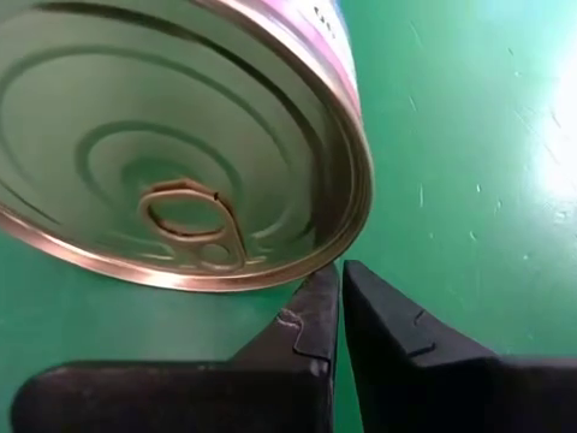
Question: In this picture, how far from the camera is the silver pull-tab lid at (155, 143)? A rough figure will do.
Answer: 8 cm from the camera.

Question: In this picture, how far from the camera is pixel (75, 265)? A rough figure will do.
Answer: 11 cm from the camera.

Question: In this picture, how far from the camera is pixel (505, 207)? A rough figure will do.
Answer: 14 cm from the camera.

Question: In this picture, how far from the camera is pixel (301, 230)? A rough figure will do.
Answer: 9 cm from the camera.

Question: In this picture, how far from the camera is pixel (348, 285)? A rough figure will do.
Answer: 9 cm from the camera.

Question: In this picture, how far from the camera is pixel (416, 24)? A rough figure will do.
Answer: 20 cm from the camera.

